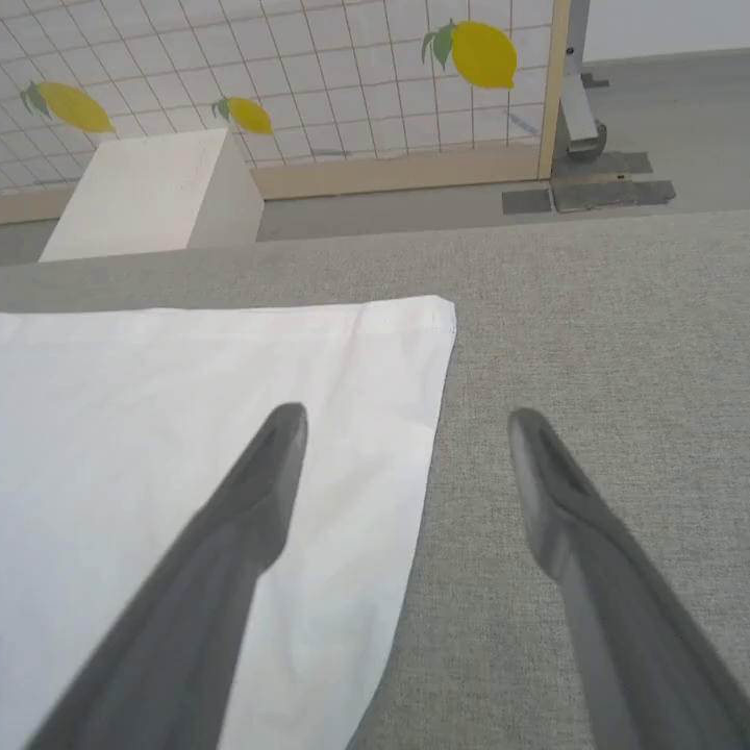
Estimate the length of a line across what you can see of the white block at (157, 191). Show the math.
Real size ≈ 27.4 cm
Edges: (69, 200), (256, 183)
Size in the image = √((256 - 69)² + (200 - 183)²) = 188 px
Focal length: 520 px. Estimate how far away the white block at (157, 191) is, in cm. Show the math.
Depth = focal length × real size / size in the image = 520 × 27.4 / 188 = 75.8 cm
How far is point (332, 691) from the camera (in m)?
0.181
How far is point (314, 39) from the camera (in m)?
0.650
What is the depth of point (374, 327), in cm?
26.1
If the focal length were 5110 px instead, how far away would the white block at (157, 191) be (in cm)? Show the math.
Depth = focal length × real size / size in the image = 5110 × 27.4 / 188 = 744.8 cm
